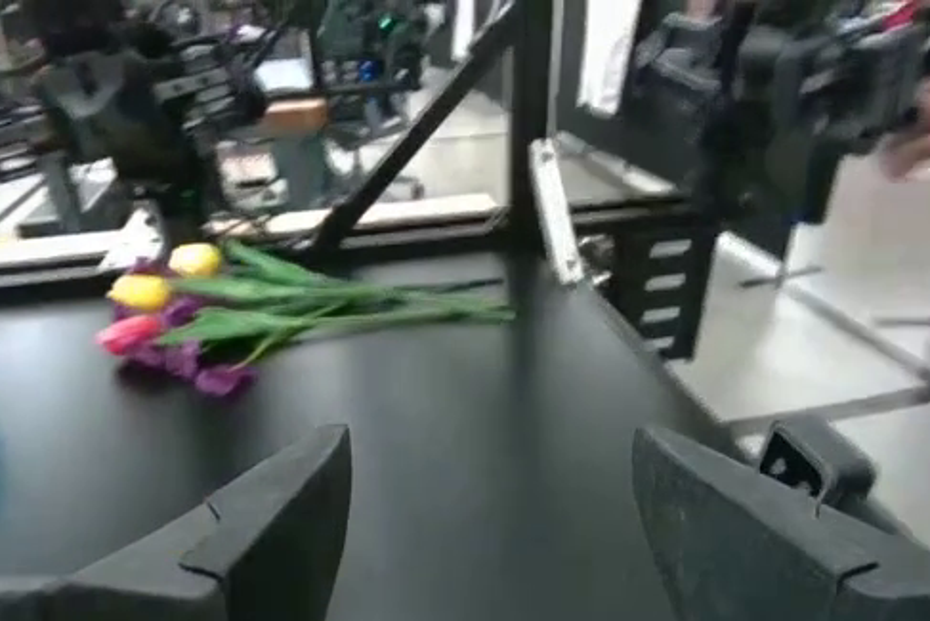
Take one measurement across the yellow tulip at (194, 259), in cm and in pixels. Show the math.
True size ≈ 4.4 cm
Edges: (170, 259), (220, 259)
Apparent size = 220 - 170 = 50 px
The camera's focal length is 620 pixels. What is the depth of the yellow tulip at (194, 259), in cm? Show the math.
Depth = focal length · true size / apparent size = 620 · 4.4 / 50 = 54.6 cm
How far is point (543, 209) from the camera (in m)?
0.633
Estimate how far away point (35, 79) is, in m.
0.395
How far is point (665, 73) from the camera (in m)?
0.710
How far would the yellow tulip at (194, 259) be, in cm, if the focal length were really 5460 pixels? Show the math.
Depth = focal length · true size / apparent size = 5460 · 4.4 / 50 = 480.5 cm
